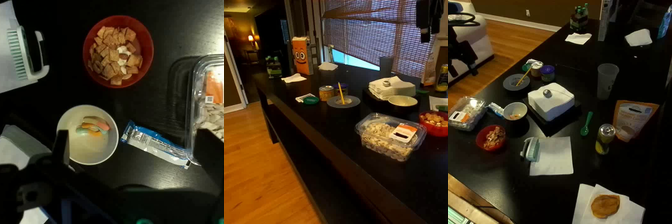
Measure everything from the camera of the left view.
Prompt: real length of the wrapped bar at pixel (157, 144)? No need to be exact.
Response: 13 cm

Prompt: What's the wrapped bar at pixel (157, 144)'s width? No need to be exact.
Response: 4 cm

